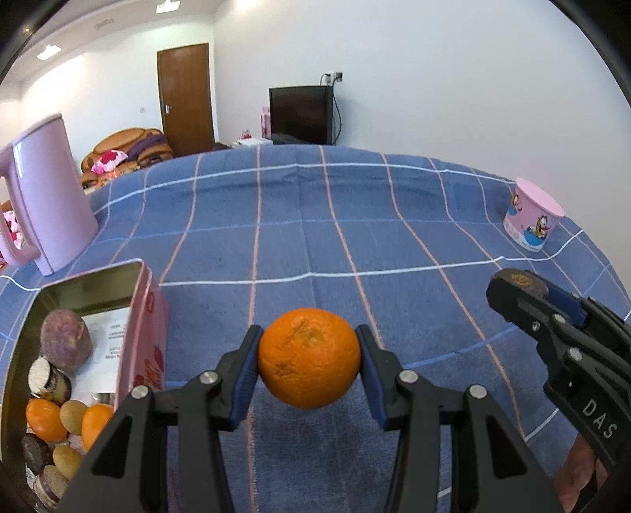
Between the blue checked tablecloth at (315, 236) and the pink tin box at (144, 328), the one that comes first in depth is the pink tin box.
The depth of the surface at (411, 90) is 879 mm.
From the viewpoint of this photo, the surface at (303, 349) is 88 mm away.
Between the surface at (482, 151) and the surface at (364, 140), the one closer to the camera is the surface at (482, 151).
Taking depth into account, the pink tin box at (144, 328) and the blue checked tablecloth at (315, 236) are 181 mm apart.
